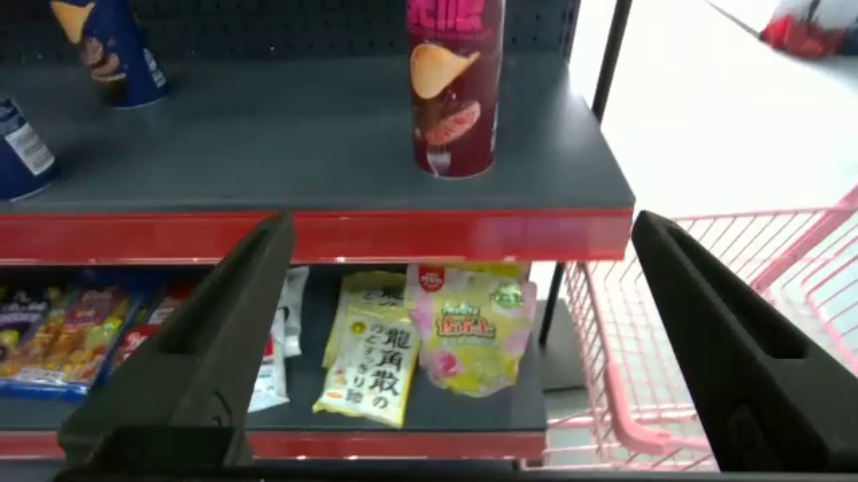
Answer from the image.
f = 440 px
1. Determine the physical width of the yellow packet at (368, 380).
It's about 0.118 metres across.
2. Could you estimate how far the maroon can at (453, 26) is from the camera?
The camera is 0.260 metres from the maroon can at (453, 26).
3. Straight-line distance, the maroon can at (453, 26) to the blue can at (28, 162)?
About 0.342 metres apart.
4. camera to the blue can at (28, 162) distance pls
Roughly 0.339 metres.
